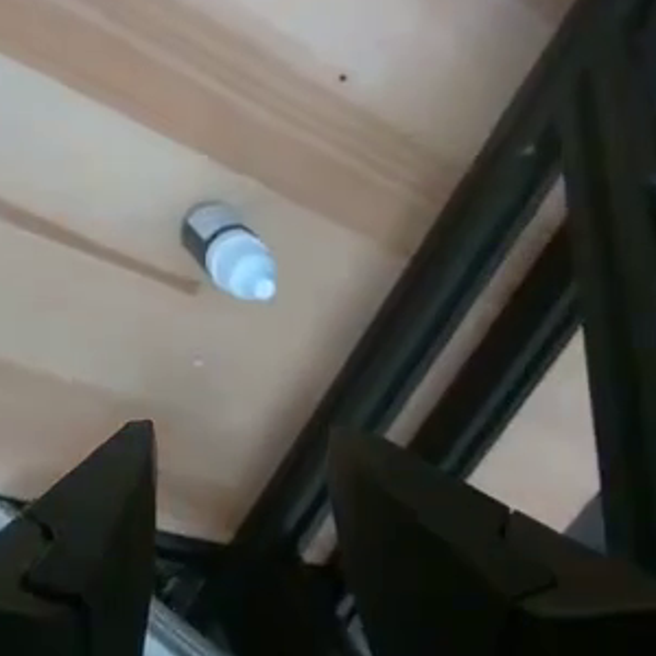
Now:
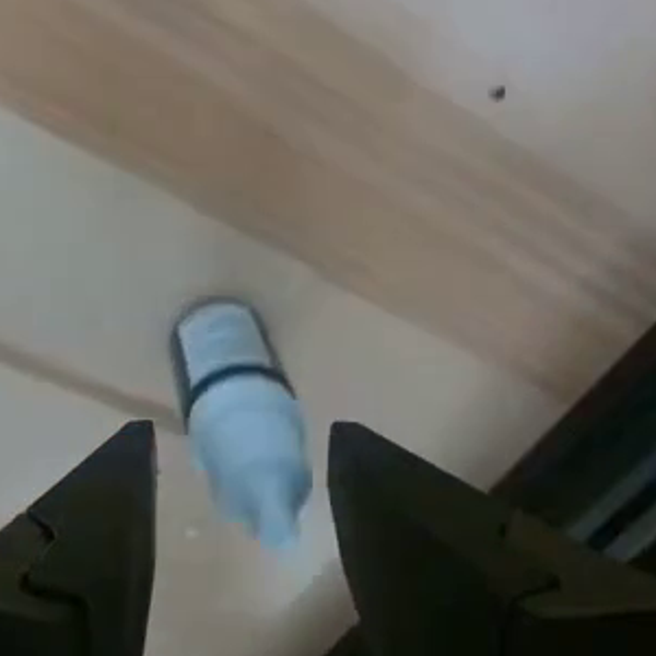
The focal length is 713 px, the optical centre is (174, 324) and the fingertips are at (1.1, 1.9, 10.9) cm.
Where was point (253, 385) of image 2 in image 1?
[242, 230]
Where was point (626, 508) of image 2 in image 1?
[438, 315]
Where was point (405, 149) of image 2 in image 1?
[299, 111]
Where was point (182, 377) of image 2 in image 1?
[198, 240]
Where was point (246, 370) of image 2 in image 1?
[233, 227]
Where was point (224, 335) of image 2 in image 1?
[216, 217]
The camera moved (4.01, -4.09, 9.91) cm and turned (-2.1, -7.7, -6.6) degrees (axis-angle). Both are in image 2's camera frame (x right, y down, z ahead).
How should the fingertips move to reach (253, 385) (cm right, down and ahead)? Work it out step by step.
Match in image 1: (242, 230)
Lens distortion: small
With the camera's turn undone = (242, 230) rotated by (2.1, 7.7, 6.6) degrees = (353, 215)
Shift in y = 215 − 385 = -170 px
Pixels from centre = 215 − 324 = -109 px
Depth = (focal length × move down − pixels from centre × move ahead) ÷ shift = (713 × (-4.09) − (-109) × 9.91) ÷ (-170) = (-2916.17 − (-1080.19)) ÷ (-170) = -1835.98 ÷ (-170) = 10.8 cm
Right of the camera = (x − centre x) × depth ÷ focal length = (253 − 174) × 10.8 ÷ 713 = 1.2 cm
Down from the camera = (y − centre y) × depth ÷ focal length = (385 − 324) × 10.8 ÷ 713 = 0.9 cm
Offset = (right, down, depth) − fingertips = (1.2, 0.9, 10.8) − (1.1, 1.9, 10.9) = (0.1, -1.0, -0.1) cm
Between the fingers? yes
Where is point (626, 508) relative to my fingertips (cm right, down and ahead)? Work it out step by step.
Match in image 1: (438, 315)
Lens distortion: small
With the camera's turn undone = (438, 315) rotated by (2.1, 7.7, 6.6) degrees = (554, 326)
Shift in y = 326 − 508 = -182 px
Pixels from centre = 326 − 324 = 2 px
Depth = (focal length × move down − pixels from centre × move ahead) ÷ shift = (713 × (-4.09) − 2 × 9.91) ÷ (-182) = (-2916.17 − 19.82) ÷ (-182) = -2935.99 ÷ (-182) = 16.1 cm
Right of the camera = (x − centre x) × depth ÷ focal length = (626 − 174) × 16.1 ÷ 713 = 10.2 cm
Down from the camera = (y − centre y) × depth ÷ focal length = (508 − 324) × 16.1 ÷ 713 = 4.2 cm
Offset = (right, down, depth) − fingertips = (10.2, 4.2, 16.1) − (1.1, 1.9, 10.9) = (9.1, 2.3, 5.2) cm
Between the fingers? no
